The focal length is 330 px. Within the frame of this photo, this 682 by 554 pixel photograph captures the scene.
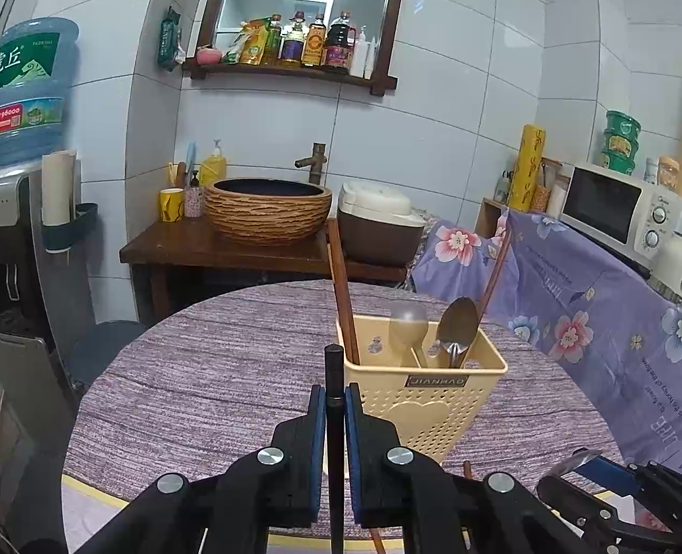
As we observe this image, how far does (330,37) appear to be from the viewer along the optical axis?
904 mm

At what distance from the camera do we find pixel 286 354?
1.500 ft

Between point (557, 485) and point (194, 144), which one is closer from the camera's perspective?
point (557, 485)

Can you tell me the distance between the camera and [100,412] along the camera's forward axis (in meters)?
0.282

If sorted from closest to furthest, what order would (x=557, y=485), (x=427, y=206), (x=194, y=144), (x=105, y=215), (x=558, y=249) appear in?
(x=557, y=485) < (x=105, y=215) < (x=558, y=249) < (x=194, y=144) < (x=427, y=206)

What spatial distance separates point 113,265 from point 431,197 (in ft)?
3.946

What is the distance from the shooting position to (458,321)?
0.927 feet

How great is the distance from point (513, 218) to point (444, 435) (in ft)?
3.558

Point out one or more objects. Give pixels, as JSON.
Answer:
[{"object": "dark chopstick", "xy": [335, 485]}]

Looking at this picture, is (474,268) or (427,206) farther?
(427,206)

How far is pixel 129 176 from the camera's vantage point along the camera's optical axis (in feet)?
2.422

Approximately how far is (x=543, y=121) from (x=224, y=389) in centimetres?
156.5

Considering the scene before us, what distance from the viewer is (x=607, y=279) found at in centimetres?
67.3

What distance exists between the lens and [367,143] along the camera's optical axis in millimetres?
1179

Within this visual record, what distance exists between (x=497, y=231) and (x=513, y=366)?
768 mm

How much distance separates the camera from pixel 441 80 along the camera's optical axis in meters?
1.098

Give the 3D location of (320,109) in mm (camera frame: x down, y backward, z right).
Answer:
(-626, -1099, -71)

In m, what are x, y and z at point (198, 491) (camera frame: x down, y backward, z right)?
(0.051, -0.060, -0.035)
